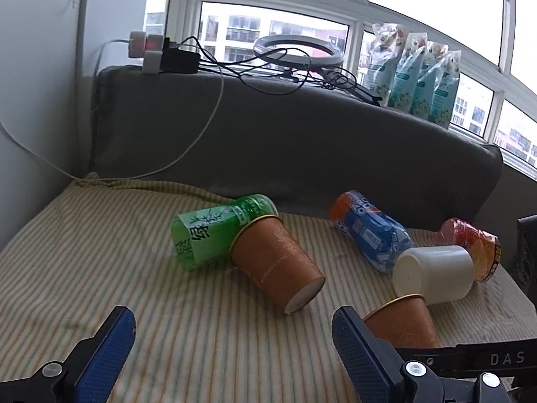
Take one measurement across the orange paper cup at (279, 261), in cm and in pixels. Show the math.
Actual size ≈ 5.8 cm
Edges: (256, 285), (298, 243)
Size in pixels = √((298 − 256)² + (285 − 243)²) = 59 px
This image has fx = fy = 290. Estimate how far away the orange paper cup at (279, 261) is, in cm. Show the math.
Distance from the camera = focal length × actual size / size in pixels = 290 × 5.8 / 59 = 28.5 cm
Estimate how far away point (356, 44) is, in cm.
97.7
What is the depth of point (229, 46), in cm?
106.6
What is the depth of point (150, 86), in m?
0.435
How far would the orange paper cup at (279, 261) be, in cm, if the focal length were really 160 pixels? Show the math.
Distance from the camera = focal length × actual size / size in pixels = 160 × 5.8 / 59 = 15.7 cm
